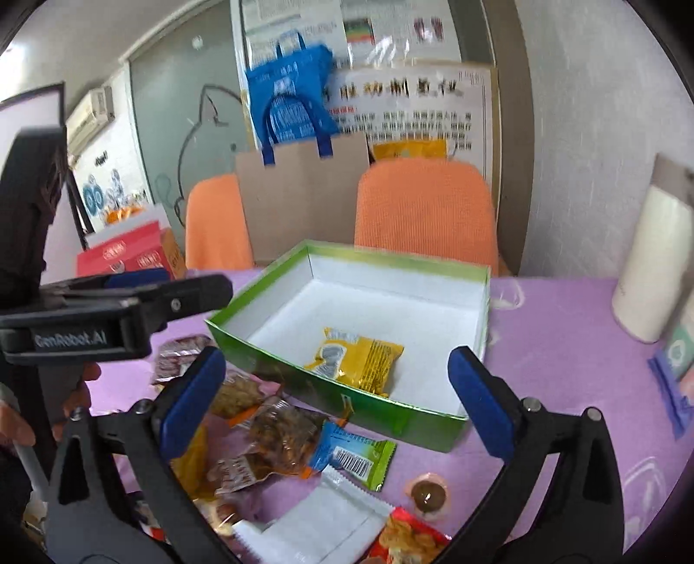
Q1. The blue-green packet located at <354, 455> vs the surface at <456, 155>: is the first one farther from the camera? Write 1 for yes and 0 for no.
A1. 0

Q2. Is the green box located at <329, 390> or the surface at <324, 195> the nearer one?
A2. the green box located at <329, 390>

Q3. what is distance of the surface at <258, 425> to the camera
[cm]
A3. 19 cm

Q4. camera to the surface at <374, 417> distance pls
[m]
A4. 0.19 m

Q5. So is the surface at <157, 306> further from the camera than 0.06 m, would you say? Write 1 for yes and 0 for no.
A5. 1

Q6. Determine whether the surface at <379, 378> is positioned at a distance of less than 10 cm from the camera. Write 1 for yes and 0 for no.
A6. 0

